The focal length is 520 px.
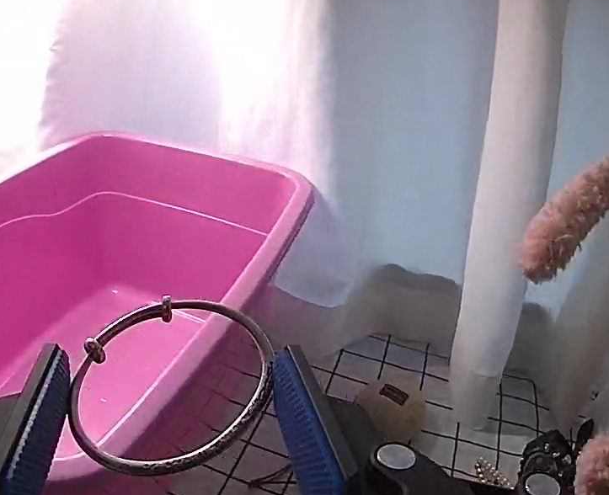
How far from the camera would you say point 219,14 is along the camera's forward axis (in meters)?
0.457

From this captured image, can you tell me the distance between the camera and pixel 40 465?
0.081 meters

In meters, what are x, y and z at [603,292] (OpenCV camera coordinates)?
(0.278, 0.042, 0.416)

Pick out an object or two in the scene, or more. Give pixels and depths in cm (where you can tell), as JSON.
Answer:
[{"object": "pink bin", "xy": [21, 270], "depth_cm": 42.6}, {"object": "beige puff", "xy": [392, 405], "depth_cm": 43.7}, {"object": "silver bangle", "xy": [172, 388]}]

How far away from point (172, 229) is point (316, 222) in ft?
0.503

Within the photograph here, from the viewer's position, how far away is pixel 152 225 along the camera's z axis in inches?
20.46

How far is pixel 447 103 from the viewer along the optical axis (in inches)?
18.00

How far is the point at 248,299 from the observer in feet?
0.996

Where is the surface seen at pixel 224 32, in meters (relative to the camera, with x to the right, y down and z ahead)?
(-0.069, -0.203, 0.456)

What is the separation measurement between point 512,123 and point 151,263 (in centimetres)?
38.6

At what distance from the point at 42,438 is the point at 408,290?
49.8cm

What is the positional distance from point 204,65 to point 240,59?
0.064m

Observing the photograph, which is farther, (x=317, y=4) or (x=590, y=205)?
(x=317, y=4)

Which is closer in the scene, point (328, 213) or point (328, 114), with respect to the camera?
point (328, 114)

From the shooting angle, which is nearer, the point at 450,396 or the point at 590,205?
the point at 590,205

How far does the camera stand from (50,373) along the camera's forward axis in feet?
0.314

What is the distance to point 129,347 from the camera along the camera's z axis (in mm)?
487

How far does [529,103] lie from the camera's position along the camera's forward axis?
1.121ft
